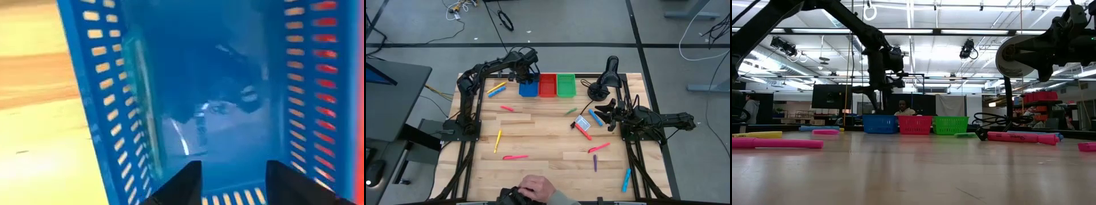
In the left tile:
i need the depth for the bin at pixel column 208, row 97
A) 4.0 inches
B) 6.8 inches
B)
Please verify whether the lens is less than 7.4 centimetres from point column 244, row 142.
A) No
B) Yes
A)
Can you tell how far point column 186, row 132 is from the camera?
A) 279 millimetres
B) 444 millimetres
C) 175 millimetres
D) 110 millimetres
C)
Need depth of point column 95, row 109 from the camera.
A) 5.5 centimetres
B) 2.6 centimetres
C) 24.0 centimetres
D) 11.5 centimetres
D)
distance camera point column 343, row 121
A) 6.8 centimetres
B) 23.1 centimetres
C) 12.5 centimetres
C)
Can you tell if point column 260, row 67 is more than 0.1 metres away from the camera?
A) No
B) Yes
B)
